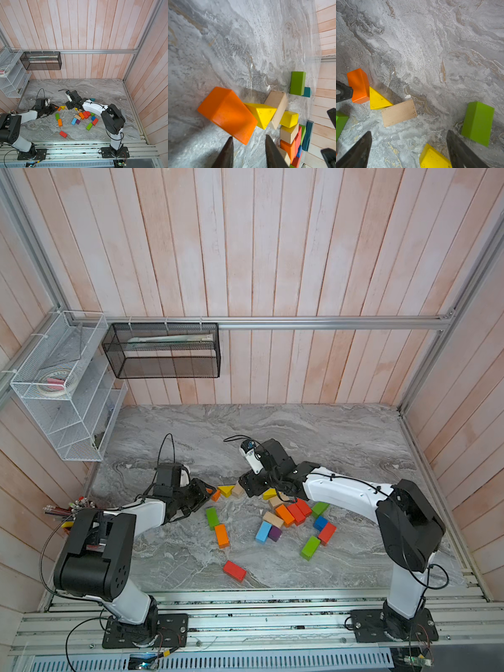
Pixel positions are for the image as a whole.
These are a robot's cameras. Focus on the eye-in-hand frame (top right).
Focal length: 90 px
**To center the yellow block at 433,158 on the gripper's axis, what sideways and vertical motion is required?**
3.6 cm right, then 7.3 cm down

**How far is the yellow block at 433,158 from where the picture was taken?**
14.4 cm

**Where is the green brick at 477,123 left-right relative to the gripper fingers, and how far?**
11.0 cm right

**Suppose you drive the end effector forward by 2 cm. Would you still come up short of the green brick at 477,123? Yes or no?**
yes

